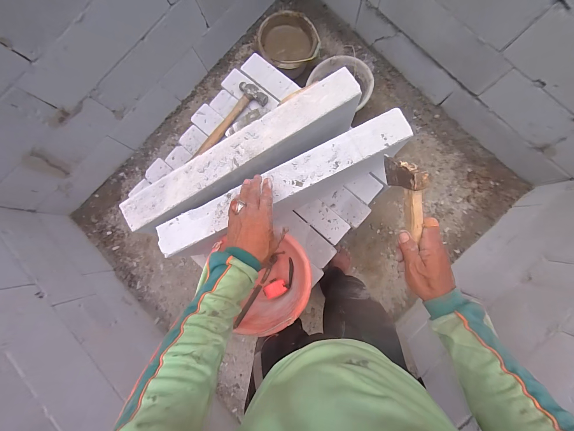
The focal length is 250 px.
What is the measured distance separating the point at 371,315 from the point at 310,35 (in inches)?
49.72

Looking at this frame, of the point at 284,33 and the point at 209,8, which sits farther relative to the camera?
the point at 284,33

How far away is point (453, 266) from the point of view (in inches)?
45.59

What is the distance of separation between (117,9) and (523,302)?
64.43 inches

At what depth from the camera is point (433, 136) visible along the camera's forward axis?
1.24 m

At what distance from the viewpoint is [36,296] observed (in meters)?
0.86

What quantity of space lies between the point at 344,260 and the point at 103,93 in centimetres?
128.1

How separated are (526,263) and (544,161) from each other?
17.90 inches

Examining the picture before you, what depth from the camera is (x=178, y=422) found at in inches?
11.06

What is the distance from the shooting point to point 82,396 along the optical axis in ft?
2.61

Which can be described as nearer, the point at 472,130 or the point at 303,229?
the point at 303,229

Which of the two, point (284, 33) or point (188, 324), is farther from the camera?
point (284, 33)

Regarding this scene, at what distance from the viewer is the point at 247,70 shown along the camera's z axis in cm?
77.9

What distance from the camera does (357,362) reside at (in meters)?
0.37

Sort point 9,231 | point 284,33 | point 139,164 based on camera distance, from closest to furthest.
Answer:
point 9,231 < point 284,33 < point 139,164

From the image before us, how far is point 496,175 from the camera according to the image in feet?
4.06

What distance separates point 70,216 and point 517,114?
2051 millimetres

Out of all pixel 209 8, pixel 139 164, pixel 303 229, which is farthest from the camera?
pixel 139 164

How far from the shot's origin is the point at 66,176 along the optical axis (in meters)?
1.15

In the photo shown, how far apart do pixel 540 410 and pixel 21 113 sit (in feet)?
4.76

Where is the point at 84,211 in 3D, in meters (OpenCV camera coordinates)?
(-1.061, -0.021, 1.310)

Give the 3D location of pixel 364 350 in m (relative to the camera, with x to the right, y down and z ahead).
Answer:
(0.127, 0.221, 0.407)

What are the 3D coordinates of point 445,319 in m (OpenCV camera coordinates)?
(0.229, 0.151, 0.361)
